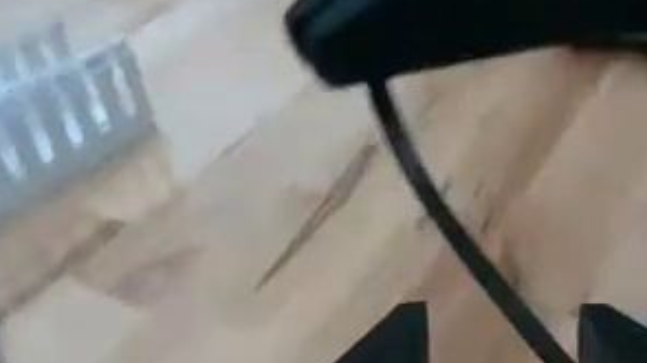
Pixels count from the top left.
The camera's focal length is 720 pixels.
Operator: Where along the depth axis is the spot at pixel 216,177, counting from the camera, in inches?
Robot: The camera is 12.7 in from the spot at pixel 216,177.
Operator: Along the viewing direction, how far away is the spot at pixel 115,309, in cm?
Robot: 26.4 cm, roughly.
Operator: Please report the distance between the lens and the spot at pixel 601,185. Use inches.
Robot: Depth: 11.2 in.
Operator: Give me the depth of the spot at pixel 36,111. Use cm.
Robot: Estimated at 31.3 cm.
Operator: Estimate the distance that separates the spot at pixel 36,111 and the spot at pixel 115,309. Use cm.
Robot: Around 9.7 cm, point to point.
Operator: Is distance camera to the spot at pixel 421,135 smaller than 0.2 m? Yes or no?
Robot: no
